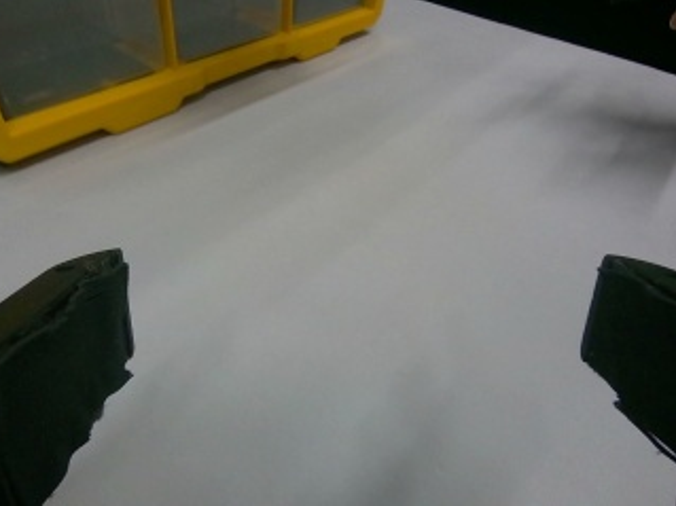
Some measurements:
Q: How far away from the viewer does the organizer located at <79, 70> sit?
A: 0.262 m.
Q: Looking from the camera, how much further away is the point at <255, 79> than the point at <388, 445>?
A: 0.202 m.
Q: Calculate the distance from the organizer located at <79, 70> to the point at <518, 276>.
A: 0.277 m.
Q: Between the point at <308, 89> and the point at <244, 62>, what's the distance?
A: 0.054 m.
Q: Looking at this photo, is the point at <518, 276> farther from the camera than the point at <308, 89>?
A: No.
Q: depth of the point at <244, 62>
A: 0.357 m.
